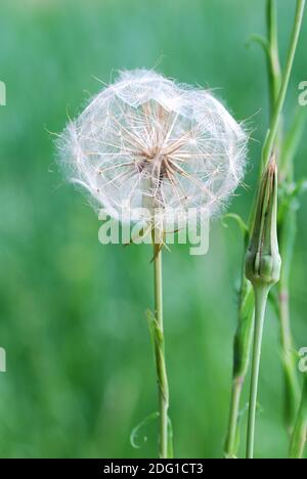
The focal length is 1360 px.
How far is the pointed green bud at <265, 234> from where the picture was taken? around 0.541 m
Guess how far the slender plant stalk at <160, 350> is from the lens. around 0.568 m
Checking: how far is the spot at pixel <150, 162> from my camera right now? around 0.588 m
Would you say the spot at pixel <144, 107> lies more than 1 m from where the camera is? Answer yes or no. no
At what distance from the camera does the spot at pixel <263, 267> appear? around 0.543 m
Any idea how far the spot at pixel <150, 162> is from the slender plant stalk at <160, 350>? around 0.082 m
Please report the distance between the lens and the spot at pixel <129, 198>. around 0.589 m
